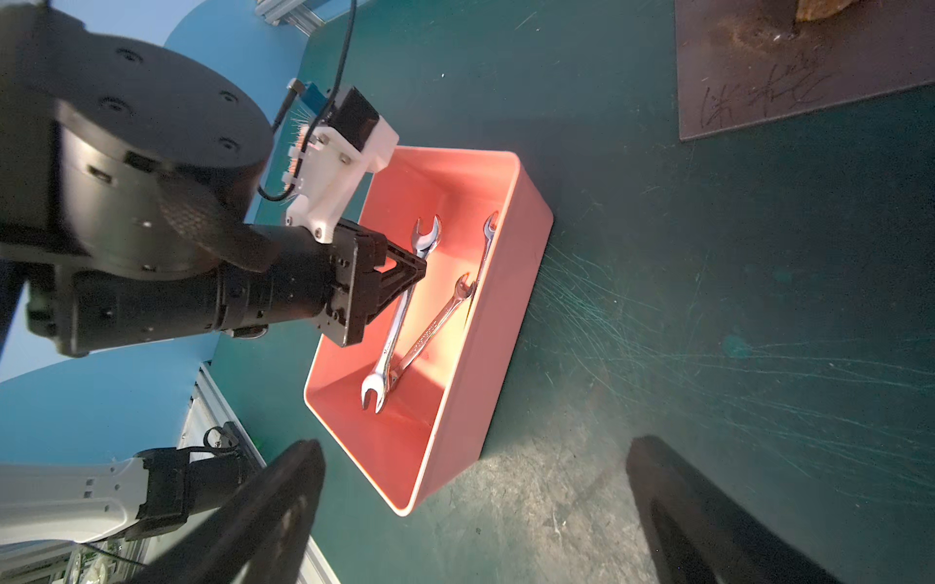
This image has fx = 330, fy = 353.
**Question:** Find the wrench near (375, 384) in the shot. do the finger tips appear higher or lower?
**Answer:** lower

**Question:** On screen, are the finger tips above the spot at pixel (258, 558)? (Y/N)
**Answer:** Y

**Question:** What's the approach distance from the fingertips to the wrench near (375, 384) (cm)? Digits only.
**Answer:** 16.8

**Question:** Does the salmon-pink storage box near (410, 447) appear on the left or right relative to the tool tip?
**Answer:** left

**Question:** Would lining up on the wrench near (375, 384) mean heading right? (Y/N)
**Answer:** N

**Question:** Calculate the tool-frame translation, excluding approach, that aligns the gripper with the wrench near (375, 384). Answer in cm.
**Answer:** left: 8.4, down: 12.5

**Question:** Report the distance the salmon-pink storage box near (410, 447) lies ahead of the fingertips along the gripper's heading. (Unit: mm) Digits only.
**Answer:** 129

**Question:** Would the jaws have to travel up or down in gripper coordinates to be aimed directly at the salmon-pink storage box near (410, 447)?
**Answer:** down

